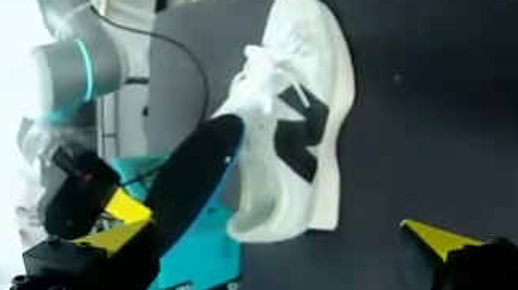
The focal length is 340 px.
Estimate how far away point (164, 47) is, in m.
0.90
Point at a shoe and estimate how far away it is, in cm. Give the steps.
Position in the image: (294, 91)
Opposite edges: (219, 109), (341, 125)
Apparent size = √((341 - 219)² + (125 - 109)²) = 123 px
Real size ≈ 13.3 cm
Distance = focal length × real size / apparent size = 340 × 13.3 / 123 = 36.8 cm
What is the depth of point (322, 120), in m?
0.35
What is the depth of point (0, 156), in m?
2.40
